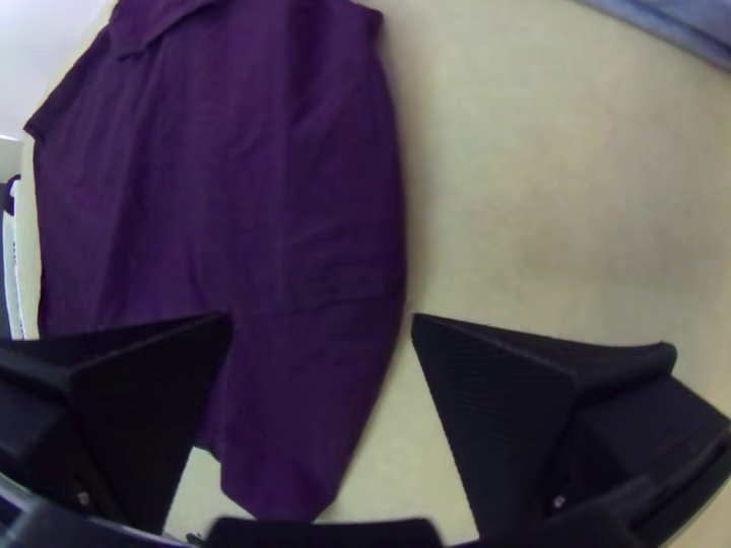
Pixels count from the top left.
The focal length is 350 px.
Guess how far pixel 139,249 is from the lens. A rough figure will do. Around 9 inches
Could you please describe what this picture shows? A dark purple piece of clothing that looks like a shirt lies on a pale, cream-coloured surface, seen from above between two black gripper fingers, with a bit of bluish-grey fabric in the top right corner.
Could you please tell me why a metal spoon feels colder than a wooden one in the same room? Metal conducts heat away from your hand faster than wood does, so it feels colder even at the same temperature.
Depth of the shirt at 294,203 from the viewer? A rough figure will do. Around 6 inches
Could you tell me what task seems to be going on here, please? The gripper seems to be handling laundry, perhaps about to pick up or fold a garment.
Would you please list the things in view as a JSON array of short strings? ["dark purple garment", "bluish-grey fabric", "pale cream surface", "black gripper fingers"]
whether pixel 119,219 is farther from the viewer than pixel 274,238 Yes
